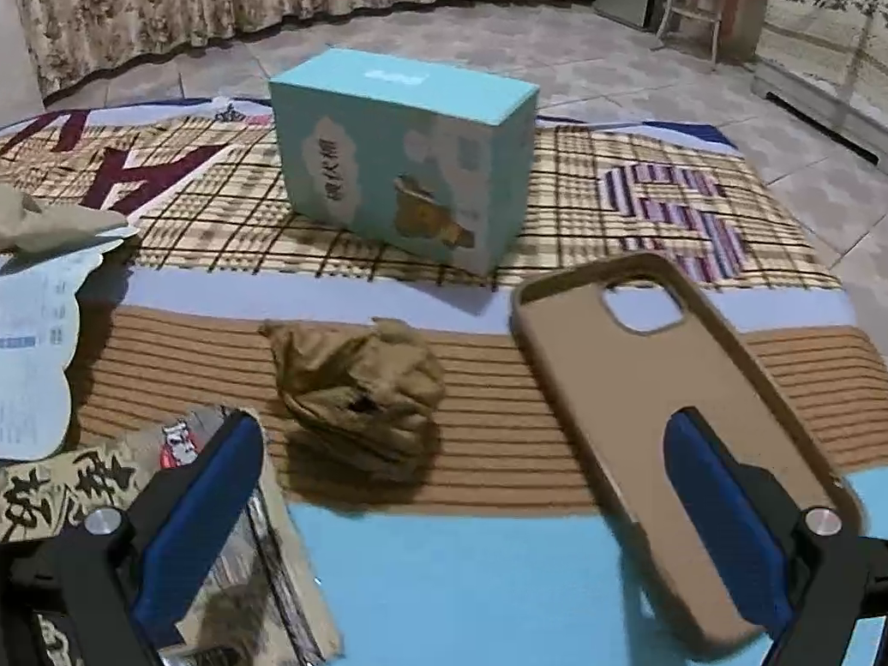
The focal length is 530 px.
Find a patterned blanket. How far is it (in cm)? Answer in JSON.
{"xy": [502, 598], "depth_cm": 12.0}
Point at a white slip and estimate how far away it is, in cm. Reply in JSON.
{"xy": [27, 369], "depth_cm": 13.9}
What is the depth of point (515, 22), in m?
2.249
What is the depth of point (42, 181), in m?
0.266
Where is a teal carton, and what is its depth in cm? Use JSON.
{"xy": [407, 153], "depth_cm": 19.8}
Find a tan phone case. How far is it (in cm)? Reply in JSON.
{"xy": [621, 414], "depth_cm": 16.1}
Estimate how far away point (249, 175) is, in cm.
27.3
